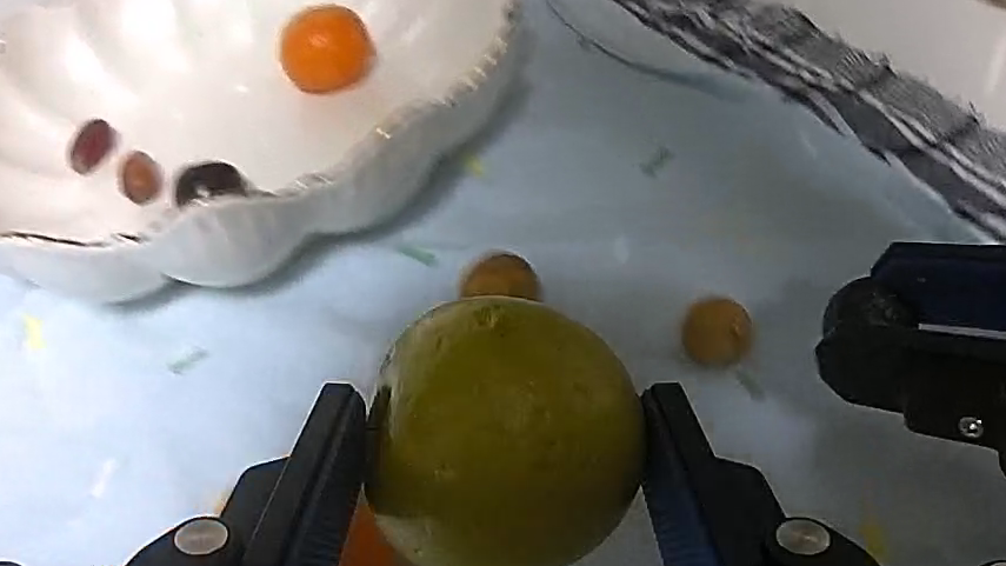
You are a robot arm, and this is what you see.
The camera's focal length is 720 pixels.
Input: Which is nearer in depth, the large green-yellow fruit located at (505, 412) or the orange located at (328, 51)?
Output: The large green-yellow fruit.
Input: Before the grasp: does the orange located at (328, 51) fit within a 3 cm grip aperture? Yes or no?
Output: No.
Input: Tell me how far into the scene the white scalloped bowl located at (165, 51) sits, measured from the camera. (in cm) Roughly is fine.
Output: 36 cm.
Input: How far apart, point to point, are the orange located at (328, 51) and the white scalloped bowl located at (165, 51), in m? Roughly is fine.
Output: 0.12 m.
